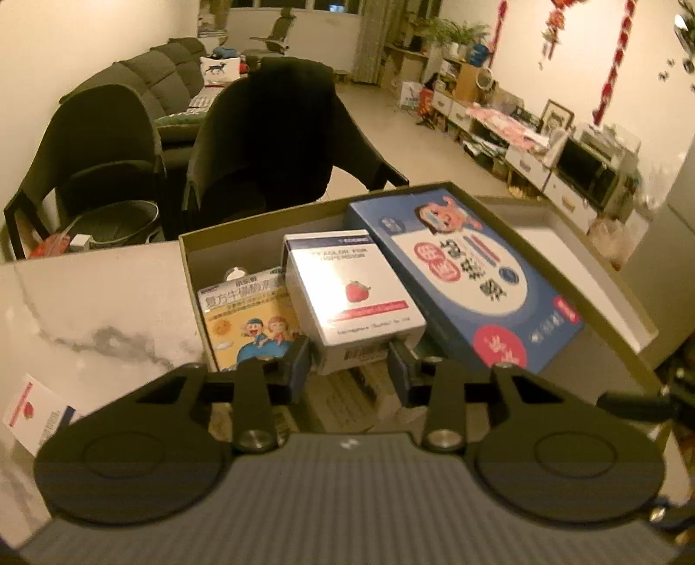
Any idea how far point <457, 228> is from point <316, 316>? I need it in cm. 14.7 centimetres.
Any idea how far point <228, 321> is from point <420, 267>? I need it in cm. 12.3 centimetres.
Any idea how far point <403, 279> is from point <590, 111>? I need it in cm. 254.1 centimetres.
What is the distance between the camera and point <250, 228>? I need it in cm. 20.8 centimetres.
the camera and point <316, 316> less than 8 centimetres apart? No.
